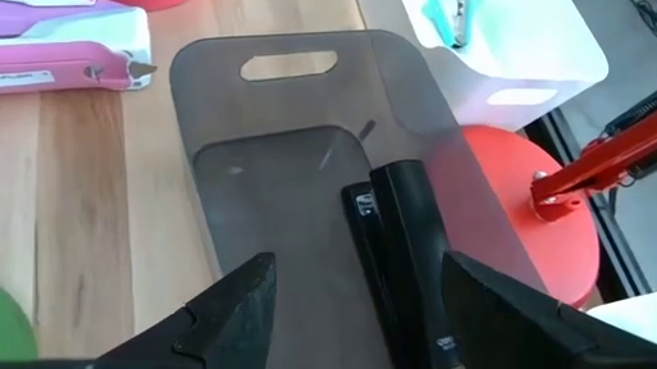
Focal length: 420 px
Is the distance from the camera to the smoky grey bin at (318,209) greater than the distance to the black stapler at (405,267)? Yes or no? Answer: yes
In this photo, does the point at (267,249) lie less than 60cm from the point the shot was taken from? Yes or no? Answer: yes
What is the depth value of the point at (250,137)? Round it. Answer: 27cm
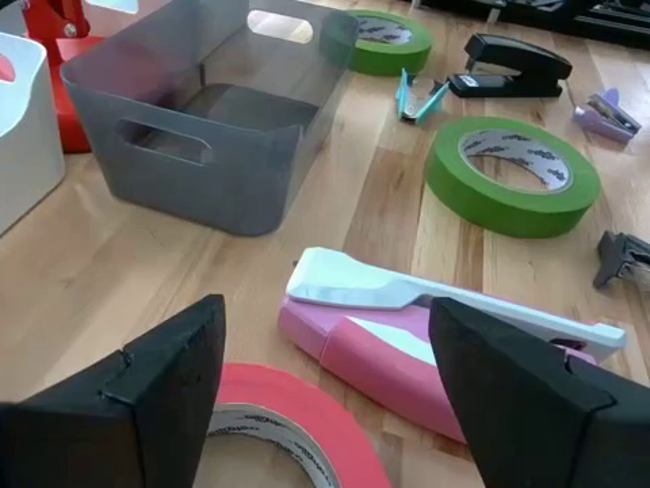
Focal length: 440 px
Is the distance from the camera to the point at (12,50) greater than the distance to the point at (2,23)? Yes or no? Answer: no
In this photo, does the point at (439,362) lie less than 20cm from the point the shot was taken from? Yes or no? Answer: yes
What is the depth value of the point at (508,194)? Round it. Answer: 31cm
